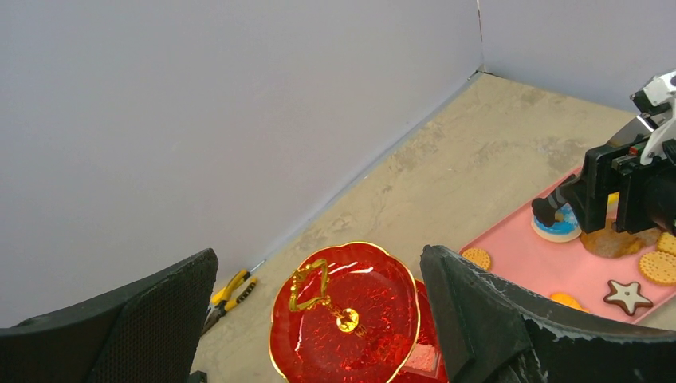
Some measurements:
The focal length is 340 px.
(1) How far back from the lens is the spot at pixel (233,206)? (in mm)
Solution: The camera is 680 millimetres from the spot at pixel (233,206).
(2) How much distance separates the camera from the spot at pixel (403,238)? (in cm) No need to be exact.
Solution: Roughly 65 centimetres.
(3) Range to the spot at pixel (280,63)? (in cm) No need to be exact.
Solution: Estimated at 60 centimetres.
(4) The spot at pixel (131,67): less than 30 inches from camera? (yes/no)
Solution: yes
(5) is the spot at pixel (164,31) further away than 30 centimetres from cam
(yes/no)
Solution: yes
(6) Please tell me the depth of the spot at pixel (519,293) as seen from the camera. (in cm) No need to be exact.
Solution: Its depth is about 9 centimetres.
